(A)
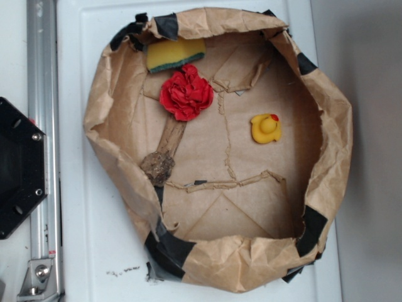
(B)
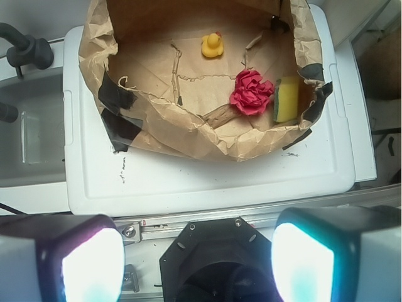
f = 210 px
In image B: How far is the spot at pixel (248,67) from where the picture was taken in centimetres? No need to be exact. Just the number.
30
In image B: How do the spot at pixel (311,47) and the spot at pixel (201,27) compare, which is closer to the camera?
spot at pixel (311,47)
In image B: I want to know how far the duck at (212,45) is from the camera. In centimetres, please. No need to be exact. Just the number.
28
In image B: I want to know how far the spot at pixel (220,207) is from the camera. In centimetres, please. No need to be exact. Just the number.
28
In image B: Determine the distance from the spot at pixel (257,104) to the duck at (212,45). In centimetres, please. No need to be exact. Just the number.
11
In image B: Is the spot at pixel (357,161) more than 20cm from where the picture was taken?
yes
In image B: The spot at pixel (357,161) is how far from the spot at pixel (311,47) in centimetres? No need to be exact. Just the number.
19
